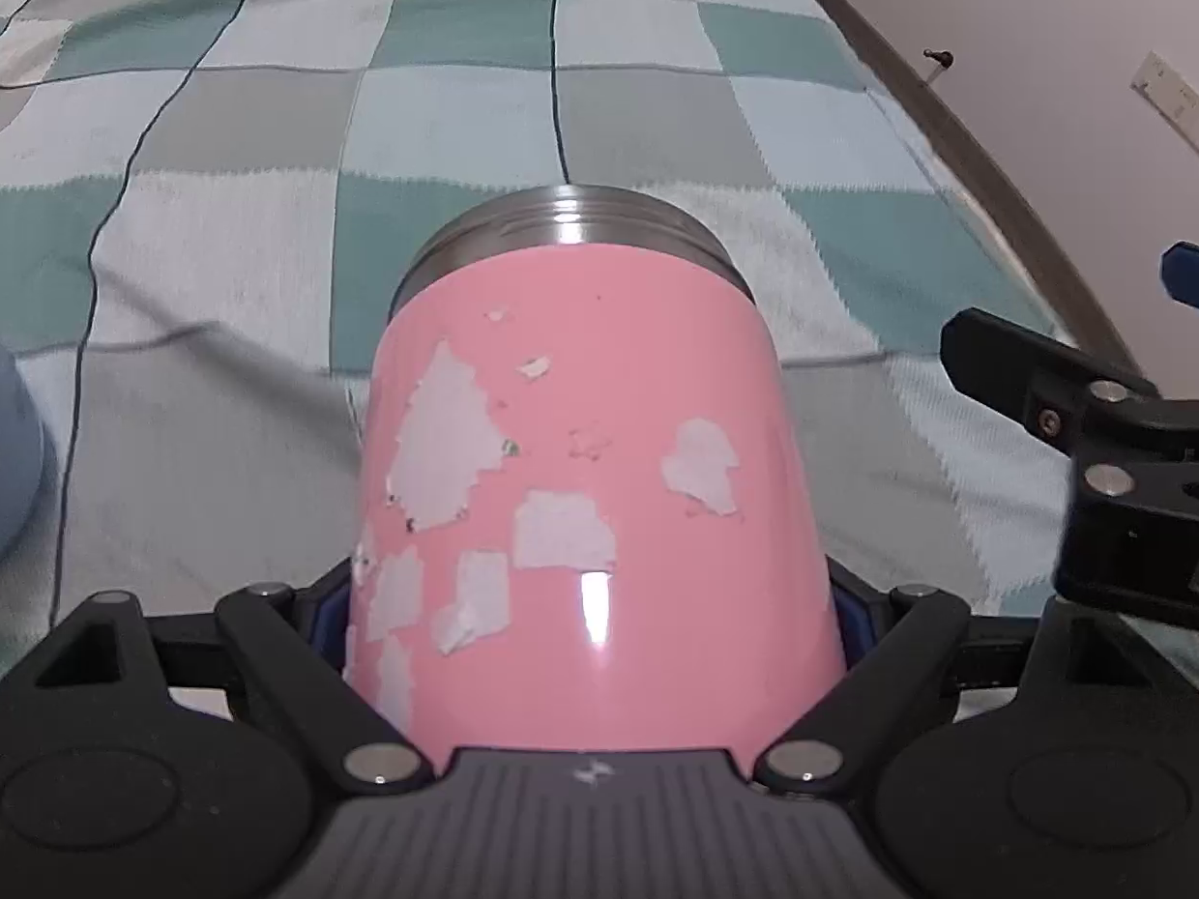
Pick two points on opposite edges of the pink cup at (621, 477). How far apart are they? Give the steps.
Actual size ≈ 6.6 cm
Endpoints: (364, 475), (804, 480)
Size in the image = √((804 − 364)² + (480 − 475)²) = 440 px
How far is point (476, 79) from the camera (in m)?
0.339
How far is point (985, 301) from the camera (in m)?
0.285
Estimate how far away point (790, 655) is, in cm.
8.3
